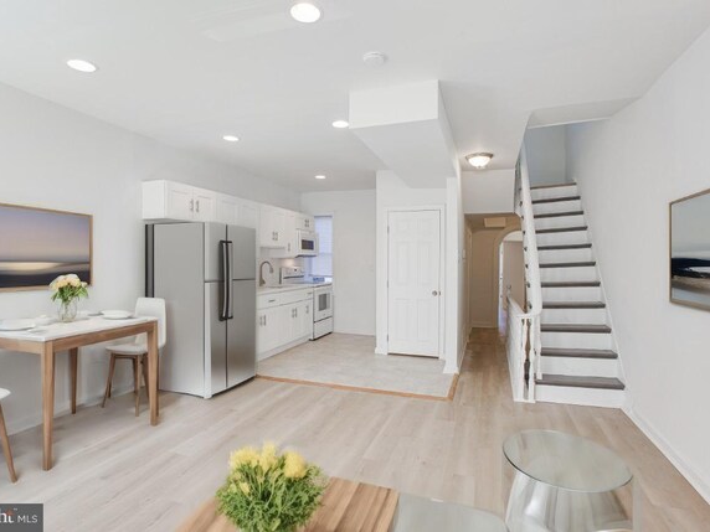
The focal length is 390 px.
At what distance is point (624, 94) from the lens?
3.07 meters

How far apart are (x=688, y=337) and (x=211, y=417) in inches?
141

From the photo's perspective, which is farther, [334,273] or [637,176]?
[334,273]

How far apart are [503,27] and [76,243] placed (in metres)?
3.64

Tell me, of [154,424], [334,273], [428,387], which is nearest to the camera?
[154,424]

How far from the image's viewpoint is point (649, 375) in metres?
3.07

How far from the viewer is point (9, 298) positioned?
2.96m

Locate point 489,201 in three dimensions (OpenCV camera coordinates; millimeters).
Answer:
(2013, -965, 5842)

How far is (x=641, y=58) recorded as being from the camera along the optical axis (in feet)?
8.25

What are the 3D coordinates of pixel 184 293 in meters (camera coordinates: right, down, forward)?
(-1.70, 0.27, 3.88)

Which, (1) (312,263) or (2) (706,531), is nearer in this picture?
(2) (706,531)

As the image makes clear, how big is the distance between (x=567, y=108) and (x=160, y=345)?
414 centimetres

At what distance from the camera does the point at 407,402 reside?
3.72 metres

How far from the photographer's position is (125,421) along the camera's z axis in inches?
127

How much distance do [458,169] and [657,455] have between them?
337 centimetres

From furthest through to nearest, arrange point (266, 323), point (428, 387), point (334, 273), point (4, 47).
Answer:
point (334, 273), point (266, 323), point (428, 387), point (4, 47)

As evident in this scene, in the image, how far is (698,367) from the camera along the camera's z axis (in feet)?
7.84

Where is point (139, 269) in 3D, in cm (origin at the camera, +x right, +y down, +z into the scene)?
(-222, 4, 401)

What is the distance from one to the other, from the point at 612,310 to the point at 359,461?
3.05 m

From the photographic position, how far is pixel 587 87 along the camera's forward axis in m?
2.92

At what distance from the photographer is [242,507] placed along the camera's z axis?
102 cm

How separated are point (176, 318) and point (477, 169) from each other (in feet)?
14.0

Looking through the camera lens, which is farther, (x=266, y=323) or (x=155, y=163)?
(x=266, y=323)
